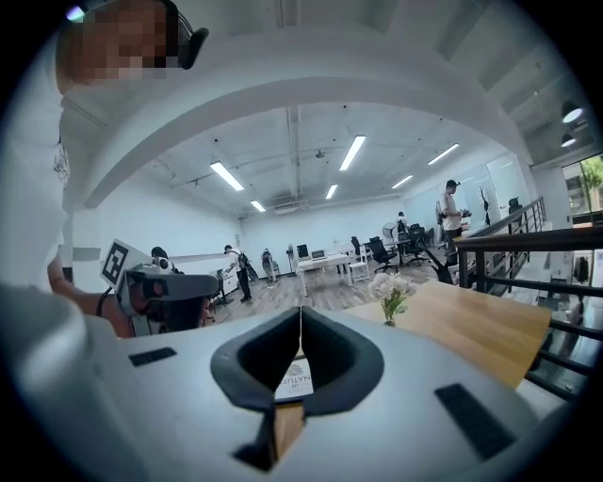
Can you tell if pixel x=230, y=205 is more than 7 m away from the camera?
No
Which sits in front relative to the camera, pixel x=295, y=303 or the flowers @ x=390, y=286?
The flowers @ x=390, y=286, it seems.
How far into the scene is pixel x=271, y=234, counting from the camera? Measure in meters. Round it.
Maybe 5.51 m.
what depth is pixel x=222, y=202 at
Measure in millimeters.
It's about 4346 mm away.
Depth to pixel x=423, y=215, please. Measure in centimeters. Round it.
It's roughly 440 cm from the lens.
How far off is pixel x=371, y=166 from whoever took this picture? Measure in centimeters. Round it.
Maybe 443 cm.
